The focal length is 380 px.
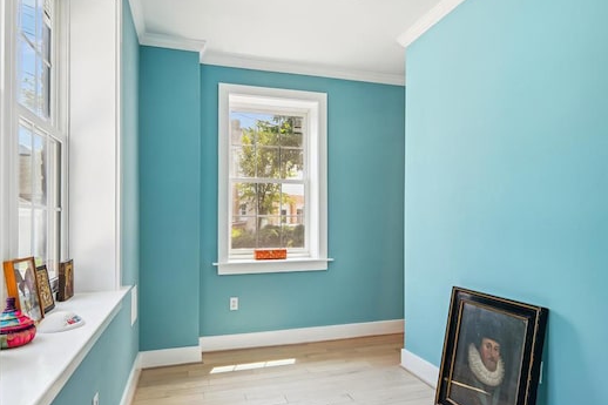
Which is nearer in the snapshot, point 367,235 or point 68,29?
point 68,29

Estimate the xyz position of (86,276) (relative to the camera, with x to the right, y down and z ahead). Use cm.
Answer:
(-111, 38, 187)

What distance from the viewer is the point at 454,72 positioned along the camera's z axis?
2496 millimetres

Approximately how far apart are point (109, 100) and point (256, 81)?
171cm

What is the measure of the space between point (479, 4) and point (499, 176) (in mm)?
1033

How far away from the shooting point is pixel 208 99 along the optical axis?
328cm

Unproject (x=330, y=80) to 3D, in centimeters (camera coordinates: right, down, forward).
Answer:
(25, -116, 367)

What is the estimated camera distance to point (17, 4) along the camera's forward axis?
1.31 m

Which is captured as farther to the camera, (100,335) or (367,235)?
(367,235)

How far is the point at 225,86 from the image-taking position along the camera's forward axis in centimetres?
332

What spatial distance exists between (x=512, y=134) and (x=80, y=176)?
7.40ft

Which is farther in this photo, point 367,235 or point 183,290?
point 367,235

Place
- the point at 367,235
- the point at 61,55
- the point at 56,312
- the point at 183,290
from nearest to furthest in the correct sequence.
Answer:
the point at 56,312
the point at 61,55
the point at 183,290
the point at 367,235

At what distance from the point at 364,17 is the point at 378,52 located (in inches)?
24.7

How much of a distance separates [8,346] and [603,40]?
2.47 meters

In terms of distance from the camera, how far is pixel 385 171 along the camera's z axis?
383cm

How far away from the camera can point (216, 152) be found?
3.28 m

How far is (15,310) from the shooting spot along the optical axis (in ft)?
3.77

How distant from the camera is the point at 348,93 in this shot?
3716 millimetres

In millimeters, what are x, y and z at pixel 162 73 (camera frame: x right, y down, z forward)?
(-1115, -1010, 2962)

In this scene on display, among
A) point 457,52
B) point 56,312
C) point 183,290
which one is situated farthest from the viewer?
point 183,290

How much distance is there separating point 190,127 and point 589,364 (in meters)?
2.85

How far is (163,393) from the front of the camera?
239 centimetres
